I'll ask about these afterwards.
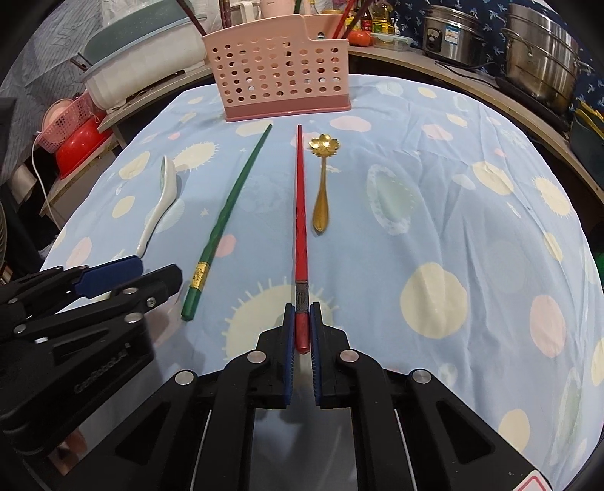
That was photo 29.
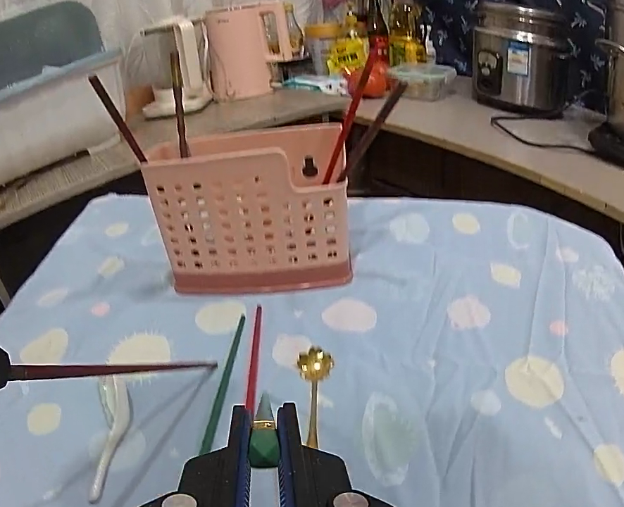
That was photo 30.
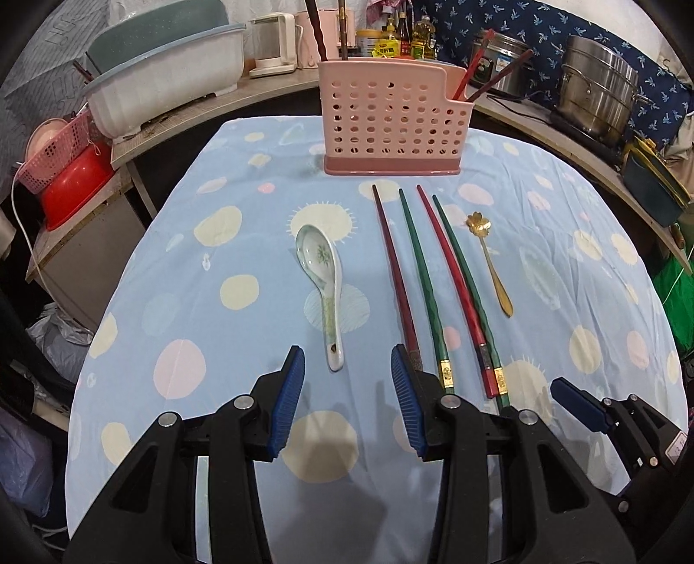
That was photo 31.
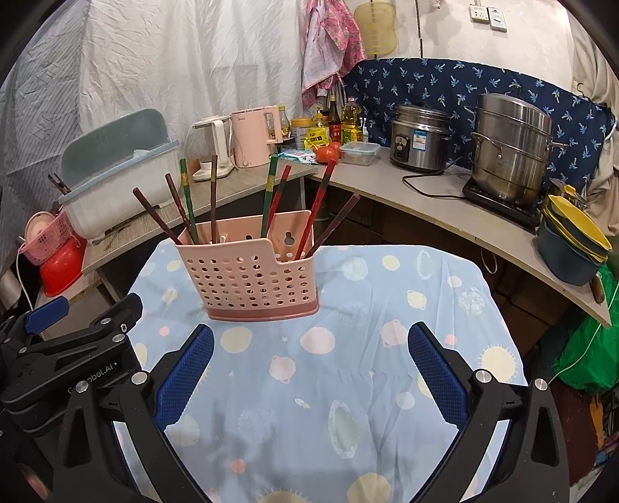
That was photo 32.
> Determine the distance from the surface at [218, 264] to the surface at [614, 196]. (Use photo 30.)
58.3 centimetres
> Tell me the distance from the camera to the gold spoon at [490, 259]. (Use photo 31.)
22.7 centimetres
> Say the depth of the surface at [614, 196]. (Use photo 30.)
55.1 centimetres
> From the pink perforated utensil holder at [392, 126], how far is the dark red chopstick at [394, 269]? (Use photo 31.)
17.4 centimetres
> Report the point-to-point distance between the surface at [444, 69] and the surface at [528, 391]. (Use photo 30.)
93.6 centimetres
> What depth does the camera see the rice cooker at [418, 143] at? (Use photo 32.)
74.5 centimetres
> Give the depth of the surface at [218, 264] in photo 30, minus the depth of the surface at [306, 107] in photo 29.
15.4 centimetres
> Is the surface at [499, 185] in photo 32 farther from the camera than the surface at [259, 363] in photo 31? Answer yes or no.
Yes
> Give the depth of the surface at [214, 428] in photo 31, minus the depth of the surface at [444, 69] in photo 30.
-95.0 centimetres
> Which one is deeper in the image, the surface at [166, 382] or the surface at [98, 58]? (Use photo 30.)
The surface at [98, 58]
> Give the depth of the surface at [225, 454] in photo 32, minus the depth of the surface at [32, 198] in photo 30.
-39.1 centimetres
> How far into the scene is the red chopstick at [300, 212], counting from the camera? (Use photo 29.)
16.6 centimetres
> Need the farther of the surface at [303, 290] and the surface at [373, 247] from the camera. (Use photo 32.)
The surface at [373, 247]
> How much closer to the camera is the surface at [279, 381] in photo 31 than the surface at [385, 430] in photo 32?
12.1 centimetres
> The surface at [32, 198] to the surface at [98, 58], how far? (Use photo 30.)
26.9 centimetres
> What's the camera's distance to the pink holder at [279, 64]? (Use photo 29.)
22.0 centimetres
